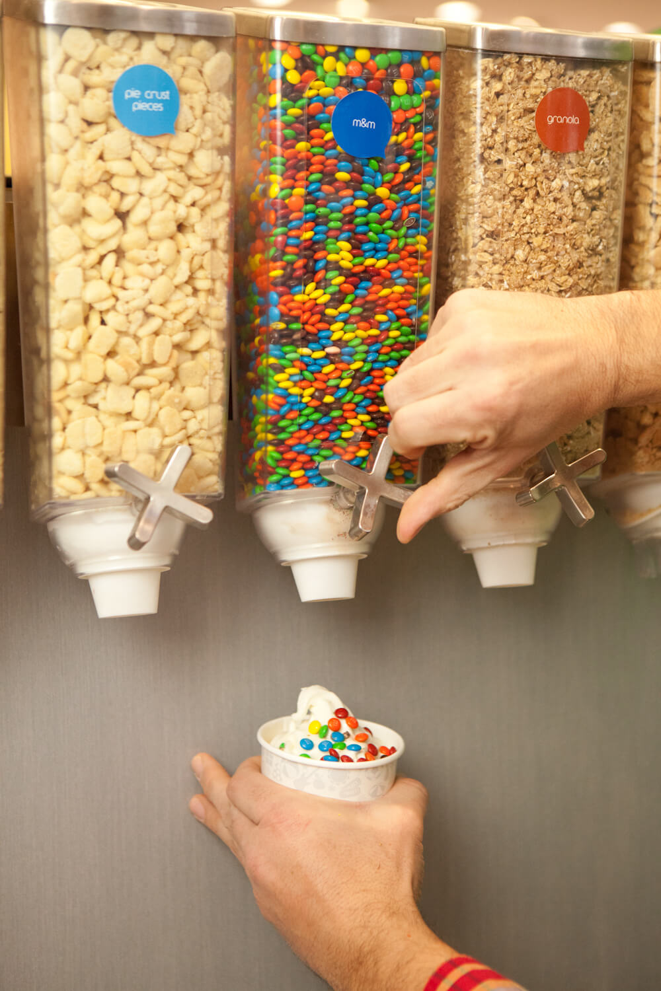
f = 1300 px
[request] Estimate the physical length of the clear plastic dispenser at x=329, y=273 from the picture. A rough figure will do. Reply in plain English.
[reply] Around 15 inches, longest side.
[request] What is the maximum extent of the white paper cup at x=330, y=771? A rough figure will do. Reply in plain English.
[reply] close to 4 inches
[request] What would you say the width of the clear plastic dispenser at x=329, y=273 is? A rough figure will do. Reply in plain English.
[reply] Probably around 5 inches.
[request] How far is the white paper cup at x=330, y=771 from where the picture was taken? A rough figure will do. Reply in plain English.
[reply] Around 35 inches.
